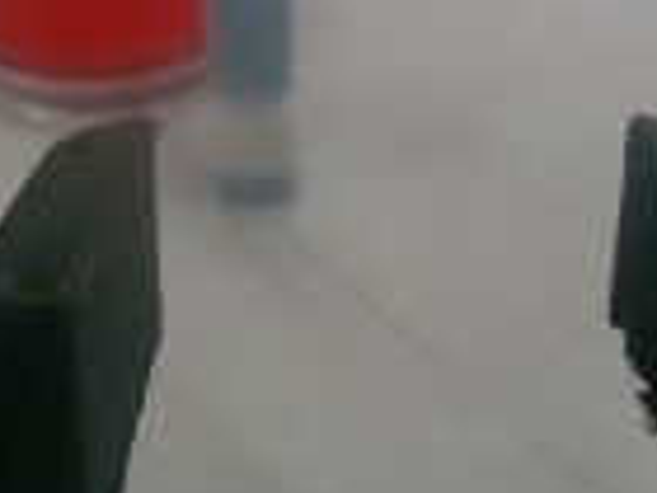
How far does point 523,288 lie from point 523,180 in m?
0.03

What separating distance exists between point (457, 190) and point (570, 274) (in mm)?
28

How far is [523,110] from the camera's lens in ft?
0.73

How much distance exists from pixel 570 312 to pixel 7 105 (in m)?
0.13

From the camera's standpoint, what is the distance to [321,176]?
0.21 m

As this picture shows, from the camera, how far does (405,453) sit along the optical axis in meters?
0.17

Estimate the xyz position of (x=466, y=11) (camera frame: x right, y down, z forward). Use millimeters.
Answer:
(33, -56, 241)

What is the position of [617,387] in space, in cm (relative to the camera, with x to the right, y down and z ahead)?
(5.0, 2.4, 18.2)

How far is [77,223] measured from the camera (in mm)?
81

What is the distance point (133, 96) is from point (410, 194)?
0.06 m

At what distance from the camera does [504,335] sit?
0.19m

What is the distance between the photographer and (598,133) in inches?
8.58

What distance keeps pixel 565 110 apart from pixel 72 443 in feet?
0.56

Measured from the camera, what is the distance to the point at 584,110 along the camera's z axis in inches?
8.75

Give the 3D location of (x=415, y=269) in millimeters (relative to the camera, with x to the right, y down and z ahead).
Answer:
(16, 4, 196)

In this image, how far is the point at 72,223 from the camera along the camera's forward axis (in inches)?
3.17

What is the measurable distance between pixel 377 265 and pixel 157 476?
57 mm

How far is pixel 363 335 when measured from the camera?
18.8cm
